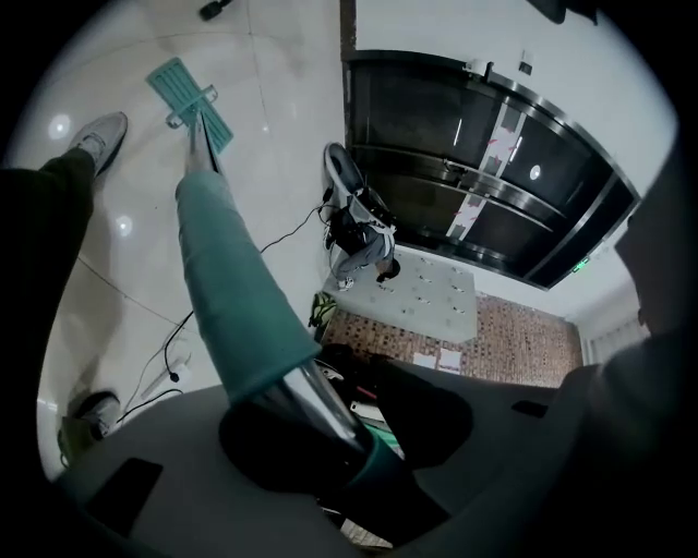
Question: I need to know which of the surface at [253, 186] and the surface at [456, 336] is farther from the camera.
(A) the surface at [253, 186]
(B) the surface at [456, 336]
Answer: (B) the surface at [456, 336]

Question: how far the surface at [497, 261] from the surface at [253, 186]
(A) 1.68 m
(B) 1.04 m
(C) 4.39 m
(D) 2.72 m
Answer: (D) 2.72 m

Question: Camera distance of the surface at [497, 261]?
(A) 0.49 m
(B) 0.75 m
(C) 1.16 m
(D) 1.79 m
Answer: (D) 1.79 m

